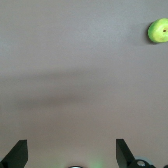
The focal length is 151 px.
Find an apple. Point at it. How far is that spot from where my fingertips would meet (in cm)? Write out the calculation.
Where the fingertips would meet: pixel (71, 142), depth ≈ 16.4 cm
Apple: pixel (161, 30), depth ≈ 49.8 cm
Ahead = object depth - fingertip depth = 49.8 - 16.4 = 33.4 cm
Right of the fingertips ≈ 27.6 cm
Down from the fingertips ≈ -24.8 cm
Straight-line distance = sqrt(ahead^2 + right^2 + down^2) = sqrt(33.4^2 + 27.6^2 + (-24.8)^2) = 49.9 cm
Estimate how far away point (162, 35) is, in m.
0.50
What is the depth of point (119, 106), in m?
0.64
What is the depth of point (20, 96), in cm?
63.4
